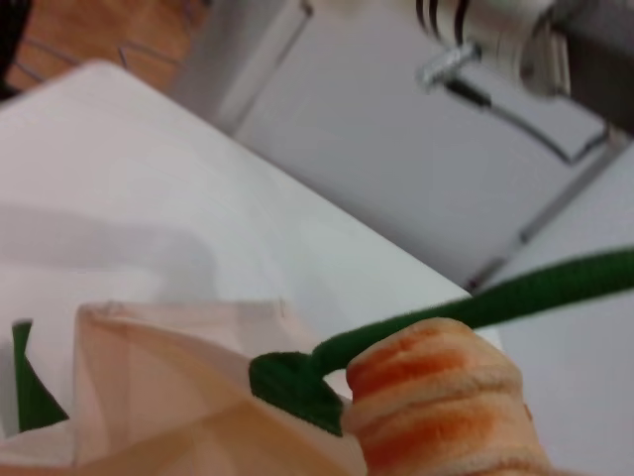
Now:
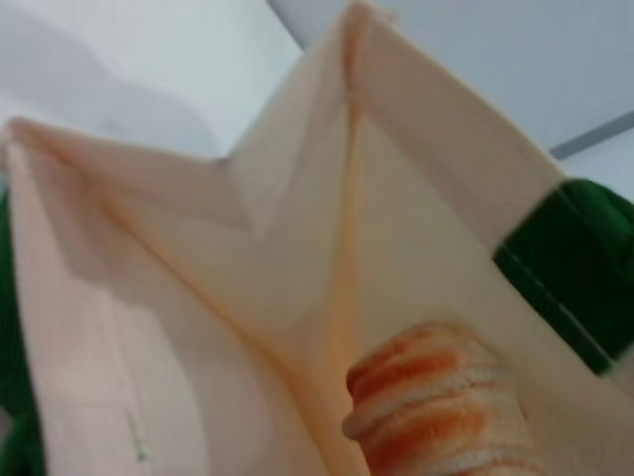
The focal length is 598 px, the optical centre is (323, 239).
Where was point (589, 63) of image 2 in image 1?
[550, 113]
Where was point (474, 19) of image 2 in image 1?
[433, 117]
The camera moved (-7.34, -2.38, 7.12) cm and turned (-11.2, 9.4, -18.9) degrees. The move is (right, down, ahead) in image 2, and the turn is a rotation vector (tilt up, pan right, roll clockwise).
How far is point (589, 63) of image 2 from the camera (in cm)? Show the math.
In image 1: (550, 113)
Lens distortion: small
With the camera's turn undone = (550, 113) rotated by (11.2, -9.4, 18.9) degrees = (500, 63)
Disparity in x = 500 - 589 = -89 px
Pixels from centre = 500 - 323 = 177 px
Depth = (focal length * move right - pixels from centre * move ahead) / disparity = (598 * (-7.34) - 177 * 7.12) / (-89) = (-4389.32 - 1260.24) / (-89) = -5649.56 / (-89) = 63.5 cm
